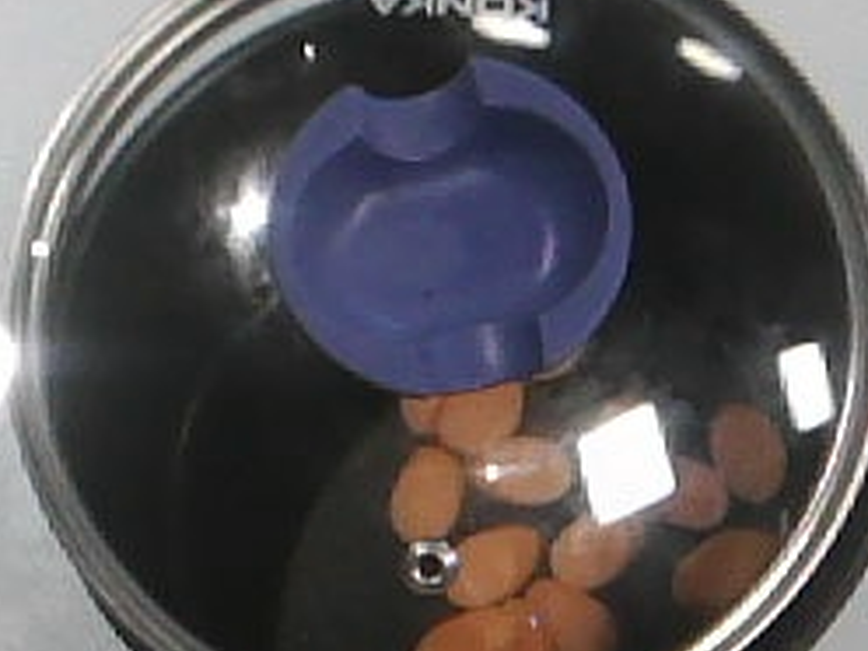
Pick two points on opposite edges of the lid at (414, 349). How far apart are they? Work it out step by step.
Physical size ≈ 17.0 cm
Edge pixels: (58, 528), (834, 139)
Apparent size = sqrt((834 - 58)^2 + (528 - 139)^2) = 868 px
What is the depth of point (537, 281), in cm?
28.9
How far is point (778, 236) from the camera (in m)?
0.341
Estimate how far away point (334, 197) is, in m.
0.289
